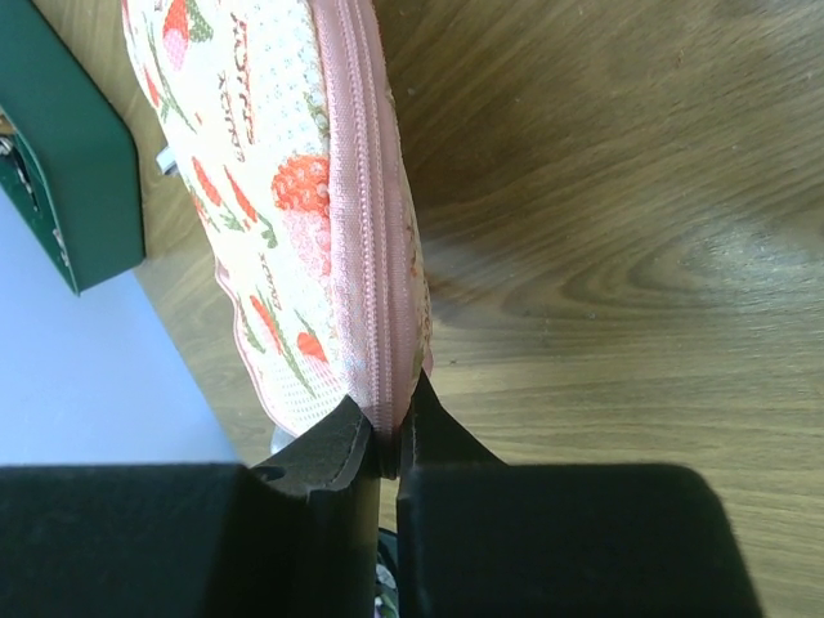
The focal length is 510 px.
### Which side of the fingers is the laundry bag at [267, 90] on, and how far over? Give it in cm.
Probably 3 cm left.

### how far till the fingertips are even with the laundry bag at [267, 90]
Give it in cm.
Still 4 cm.

